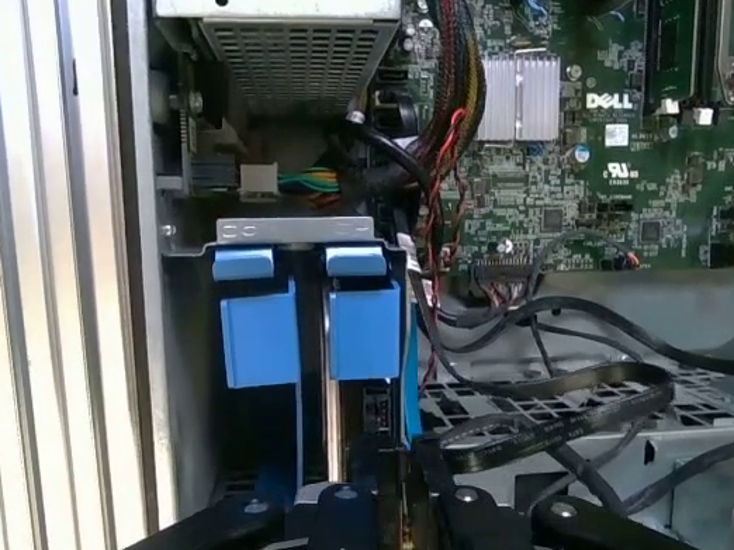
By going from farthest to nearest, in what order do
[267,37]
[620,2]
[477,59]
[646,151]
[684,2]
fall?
1. [646,151]
2. [684,2]
3. [620,2]
4. [477,59]
5. [267,37]

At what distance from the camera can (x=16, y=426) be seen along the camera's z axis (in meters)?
0.290

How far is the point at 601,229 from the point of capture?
0.314 m

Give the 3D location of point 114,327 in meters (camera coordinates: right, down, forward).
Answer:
(-0.136, 0.028, 0.294)

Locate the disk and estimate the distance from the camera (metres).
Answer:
(364, 331), 0.161 metres

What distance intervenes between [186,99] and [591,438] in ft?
0.682

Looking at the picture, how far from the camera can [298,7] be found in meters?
0.142

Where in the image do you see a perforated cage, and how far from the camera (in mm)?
[695, 415], 259 mm

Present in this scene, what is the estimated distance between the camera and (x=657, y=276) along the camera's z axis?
33.6cm

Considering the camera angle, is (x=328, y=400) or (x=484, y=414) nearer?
(x=328, y=400)

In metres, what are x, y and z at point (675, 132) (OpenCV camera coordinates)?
(0.167, -0.077, 0.306)

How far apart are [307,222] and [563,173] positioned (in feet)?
0.650

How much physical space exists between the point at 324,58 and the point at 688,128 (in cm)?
23.6

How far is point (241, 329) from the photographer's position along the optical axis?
0.157m

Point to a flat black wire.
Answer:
(561, 387)

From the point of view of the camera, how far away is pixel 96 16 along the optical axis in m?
0.283

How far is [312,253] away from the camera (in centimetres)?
16.7

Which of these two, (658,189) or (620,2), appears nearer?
(620,2)

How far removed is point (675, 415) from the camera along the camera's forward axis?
260mm

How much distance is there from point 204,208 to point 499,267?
0.584 ft
